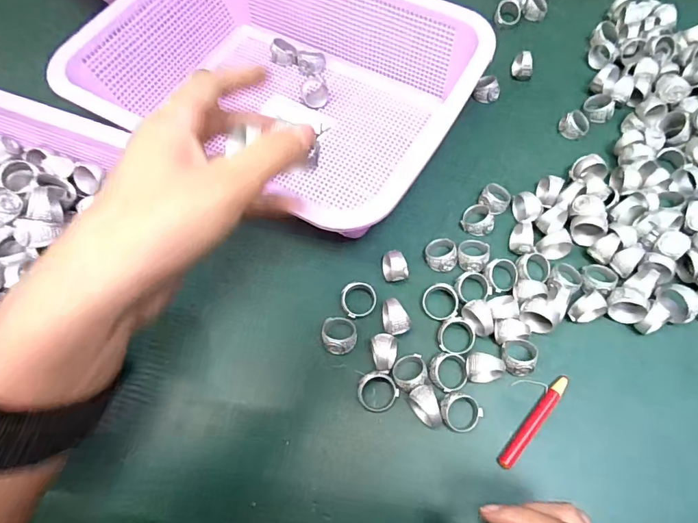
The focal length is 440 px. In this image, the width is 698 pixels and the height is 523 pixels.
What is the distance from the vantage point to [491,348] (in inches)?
12.27

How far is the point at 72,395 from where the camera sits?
172 mm

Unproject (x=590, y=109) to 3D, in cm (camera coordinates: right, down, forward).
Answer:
(22.2, -13.9, 38.6)

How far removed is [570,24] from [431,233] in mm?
281

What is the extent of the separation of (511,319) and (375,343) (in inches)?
3.85

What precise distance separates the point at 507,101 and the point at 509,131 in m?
0.03

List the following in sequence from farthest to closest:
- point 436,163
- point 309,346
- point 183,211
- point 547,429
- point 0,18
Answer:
point 0,18 > point 436,163 > point 309,346 > point 547,429 > point 183,211

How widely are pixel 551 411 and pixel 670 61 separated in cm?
34.1

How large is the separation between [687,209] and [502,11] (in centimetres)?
27.1

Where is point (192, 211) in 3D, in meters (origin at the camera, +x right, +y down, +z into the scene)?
(-0.054, -0.017, 0.163)

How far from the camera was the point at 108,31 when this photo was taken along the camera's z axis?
398 millimetres

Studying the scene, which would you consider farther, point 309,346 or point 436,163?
point 436,163

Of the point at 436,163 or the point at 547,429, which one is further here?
the point at 436,163

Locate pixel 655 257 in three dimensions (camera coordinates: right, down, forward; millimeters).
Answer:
(230, -3, 310)

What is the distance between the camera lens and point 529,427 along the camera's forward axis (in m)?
0.28

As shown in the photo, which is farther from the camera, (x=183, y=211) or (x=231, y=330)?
(x=231, y=330)

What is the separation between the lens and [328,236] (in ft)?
1.20

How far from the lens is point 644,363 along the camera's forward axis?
0.974ft

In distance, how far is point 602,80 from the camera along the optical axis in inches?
14.84

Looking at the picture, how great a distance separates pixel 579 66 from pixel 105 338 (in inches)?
17.69

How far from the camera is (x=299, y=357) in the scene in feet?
1.11

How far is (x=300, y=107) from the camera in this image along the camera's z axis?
428 mm

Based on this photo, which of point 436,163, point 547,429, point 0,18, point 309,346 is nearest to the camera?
point 547,429
